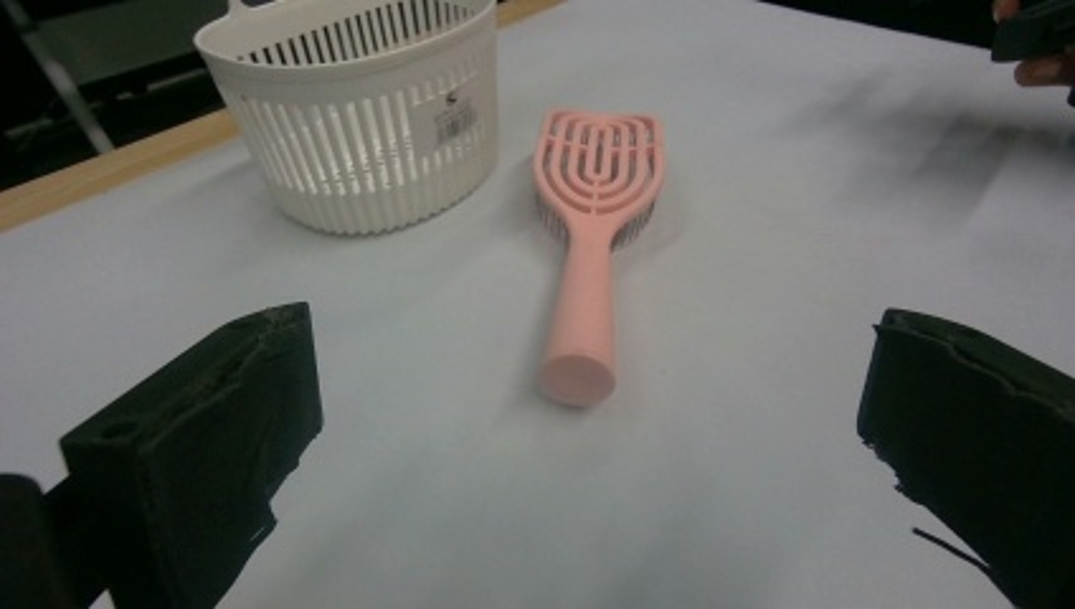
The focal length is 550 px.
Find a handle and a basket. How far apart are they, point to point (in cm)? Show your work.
Handle: at (579, 348), depth ≈ 20.7 cm
Basket: at (356, 79), depth ≈ 24.7 cm
Gap across the image ≈ 15.3 cm
Depth gap = 24.7 - 20.7 = 4.0 cm
Distance = sqrt(gap across the image^2 + depth gap^2) = sqrt(15.3^2 + 4.0^2) = 15.8 cm
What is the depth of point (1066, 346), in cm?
25.2
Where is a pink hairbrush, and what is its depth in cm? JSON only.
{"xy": [599, 156], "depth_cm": 31.5}
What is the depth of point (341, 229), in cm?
30.9
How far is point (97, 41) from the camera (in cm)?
134.8
